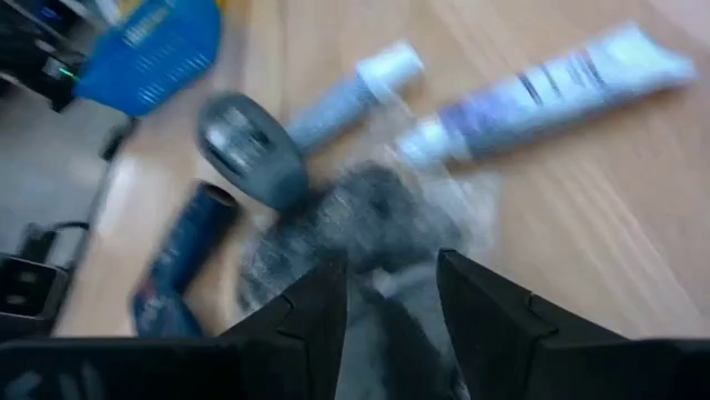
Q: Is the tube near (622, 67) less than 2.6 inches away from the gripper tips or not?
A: nope
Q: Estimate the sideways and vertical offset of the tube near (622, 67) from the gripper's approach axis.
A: right 3.4 inches, up 2.2 inches
